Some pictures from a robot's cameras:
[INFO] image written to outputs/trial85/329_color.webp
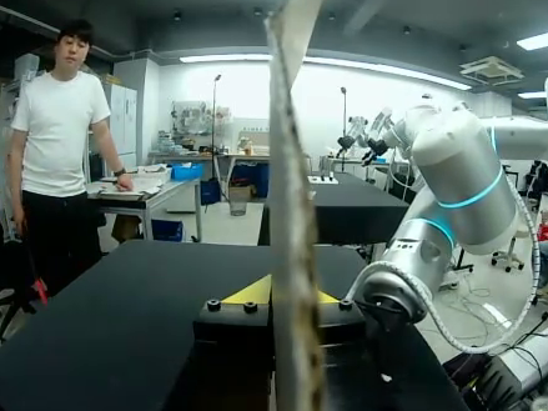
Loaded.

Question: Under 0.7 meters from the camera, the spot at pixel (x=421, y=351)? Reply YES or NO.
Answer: YES

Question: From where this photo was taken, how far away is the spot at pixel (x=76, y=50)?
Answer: About 0.75 meters from the camera.

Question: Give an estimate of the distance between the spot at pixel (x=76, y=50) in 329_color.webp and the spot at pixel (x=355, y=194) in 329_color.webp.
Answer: Straight line: 1.59 meters.

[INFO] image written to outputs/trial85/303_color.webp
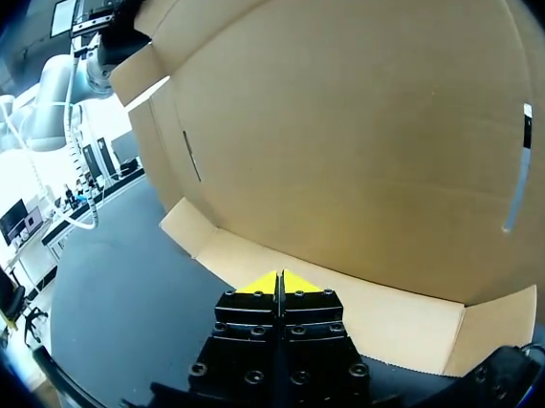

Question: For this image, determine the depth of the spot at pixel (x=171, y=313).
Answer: About 0.11 meters from the camera.

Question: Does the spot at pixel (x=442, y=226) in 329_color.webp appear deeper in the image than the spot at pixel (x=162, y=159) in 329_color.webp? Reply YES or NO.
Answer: NO

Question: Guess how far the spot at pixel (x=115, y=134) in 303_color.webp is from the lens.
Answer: Looks like 2.17 meters.

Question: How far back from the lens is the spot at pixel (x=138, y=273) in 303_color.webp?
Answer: 0.15 meters or so.

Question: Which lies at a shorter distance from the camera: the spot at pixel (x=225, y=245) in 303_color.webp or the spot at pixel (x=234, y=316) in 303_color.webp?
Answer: The spot at pixel (x=234, y=316) in 303_color.webp is closer.

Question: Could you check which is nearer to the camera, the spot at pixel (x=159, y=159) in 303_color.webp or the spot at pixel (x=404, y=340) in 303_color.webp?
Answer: Pretty sure it's the spot at pixel (x=404, y=340) in 303_color.webp.

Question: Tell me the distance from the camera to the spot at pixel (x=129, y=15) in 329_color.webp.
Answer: Somewhere near 2.99 meters.

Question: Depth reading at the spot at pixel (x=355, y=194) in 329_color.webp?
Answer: Around 1.41 meters.

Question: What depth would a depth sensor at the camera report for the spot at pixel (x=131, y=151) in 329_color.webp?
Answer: I'd estimate 3.76 meters.

